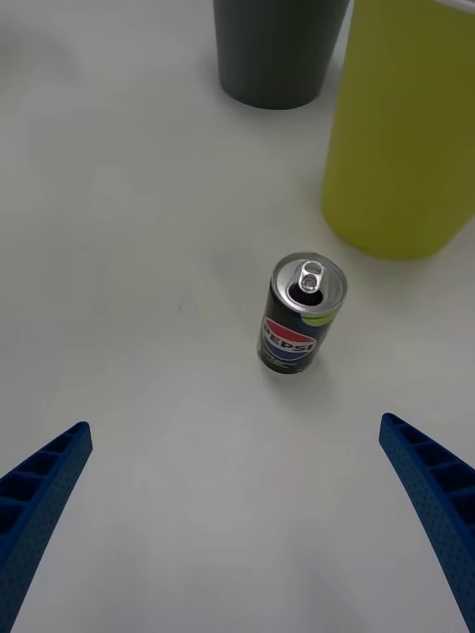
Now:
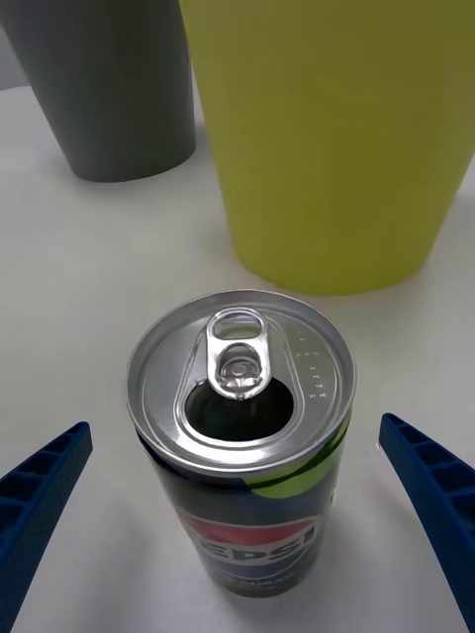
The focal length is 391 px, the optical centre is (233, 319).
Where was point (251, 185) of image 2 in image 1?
[345, 176]
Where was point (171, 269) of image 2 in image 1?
[276, 199]
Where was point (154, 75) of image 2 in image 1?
[312, 35]
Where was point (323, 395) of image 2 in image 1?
[332, 300]
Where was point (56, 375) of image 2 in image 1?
[199, 245]
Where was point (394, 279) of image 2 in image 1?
[407, 257]
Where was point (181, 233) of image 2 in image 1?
[288, 172]
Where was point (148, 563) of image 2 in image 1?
[233, 345]
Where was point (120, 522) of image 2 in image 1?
[223, 326]
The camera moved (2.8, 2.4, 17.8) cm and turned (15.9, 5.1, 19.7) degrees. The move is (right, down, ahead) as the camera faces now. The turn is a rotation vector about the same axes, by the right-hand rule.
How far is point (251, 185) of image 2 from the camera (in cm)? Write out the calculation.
Same point in image 1: (345, 176)
Lens distortion: small
Corrected for the turn = (345, 176) rotated by (-15.9, -5.1, -19.7) degrees = (270, 269)
Shift in y = 269 − 185 = 84 px
Pixels from centre = 269 − 319 = -50 px
Depth = (focal length × move down − pixels from centre × move ahead) / shift = (391 × 2.4 − (-50) × 17.8) / 84 = (938.4 − (-890)) / 84 = 1828.4 / 84 = 21.8 cm
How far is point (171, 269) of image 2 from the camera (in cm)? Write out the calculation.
Same point in image 1: (276, 199)
Lens distortion: small
Corrected for the turn = (276, 199) rotated by (-15.9, -5.1, -19.7) degrees = (217, 308)
Shift in x = 217 − 171 = 46 px
Pixels from centre = 217 − 233 = -16 px
Depth = (focal length × move right − pixels from centre × move ahead) / shift = (391 × 2.8 − (-16) × 17.8) / 46 = (1094.8 − (-284.8)) / 46 = 1379.6 / 46 = 30.0 cm
